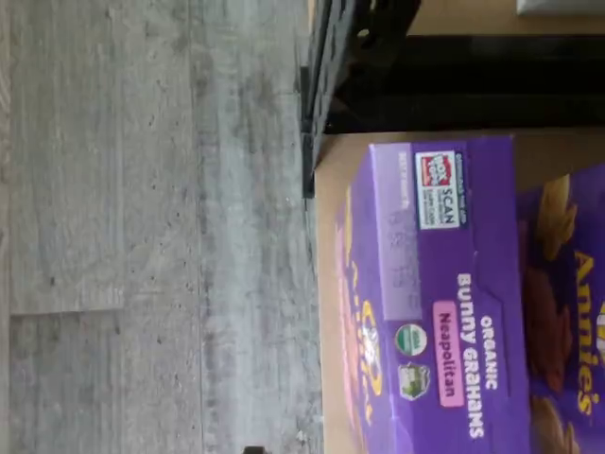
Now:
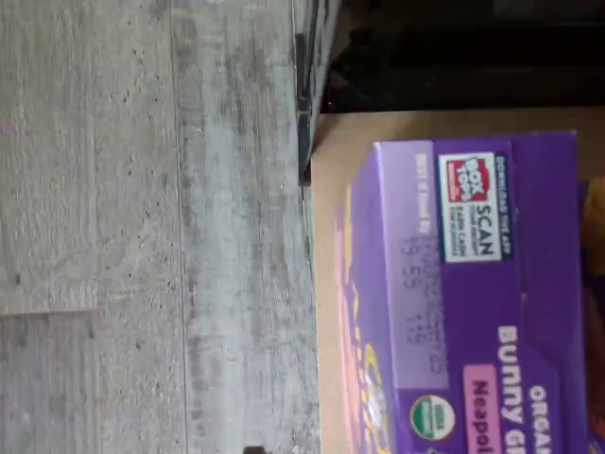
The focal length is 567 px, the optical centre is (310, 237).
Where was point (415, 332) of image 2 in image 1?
[398, 279]
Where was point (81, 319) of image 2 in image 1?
[109, 317]
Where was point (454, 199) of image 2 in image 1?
[426, 184]
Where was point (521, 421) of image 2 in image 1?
[474, 342]
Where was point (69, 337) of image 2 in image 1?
[98, 332]
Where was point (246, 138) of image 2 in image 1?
[256, 157]
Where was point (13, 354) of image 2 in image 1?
[47, 348]
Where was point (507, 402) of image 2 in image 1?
[464, 328]
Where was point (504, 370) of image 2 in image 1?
[462, 305]
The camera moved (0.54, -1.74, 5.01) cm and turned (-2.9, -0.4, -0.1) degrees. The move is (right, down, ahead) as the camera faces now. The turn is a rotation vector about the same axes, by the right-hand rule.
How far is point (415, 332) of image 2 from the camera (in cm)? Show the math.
Same point in image 1: (398, 279)
Lens distortion: small
Corrected for the turn = (398, 279) rotated by (2.9, 0.4, 0.1) degrees = (402, 250)
Disparity in y = 250 − 332 = -82 px
Pixels from centre = 250 − 237 = 13 px
Depth = (focal length × move down − pixels from centre × move ahead) ÷ disparity = (567 × (-1.74) − 13 × 5.01) ÷ (-82) = (-986.58 − 65.13) ÷ (-82) = -1051.71 ÷ (-82) = 12.8 cm
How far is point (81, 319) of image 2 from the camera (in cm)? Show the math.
Same point in image 1: (109, 317)
Lens distortion: small
Corrected for the turn = (109, 317) rotated by (2.9, 0.4, 0.1) degrees = (114, 287)
Disparity in x = 114 − 81 = 33 px
Pixels from centre = 114 − 310 = -196 px
Depth = (focal length × move right − pixels from centre × move ahead) ÷ disparity = (567 × 0.54 − (-196) × 5.01) ÷ 33 = (306.18 − (-981.96)) ÷ 33 = 1288.14 ÷ 33 = 39.0 cm
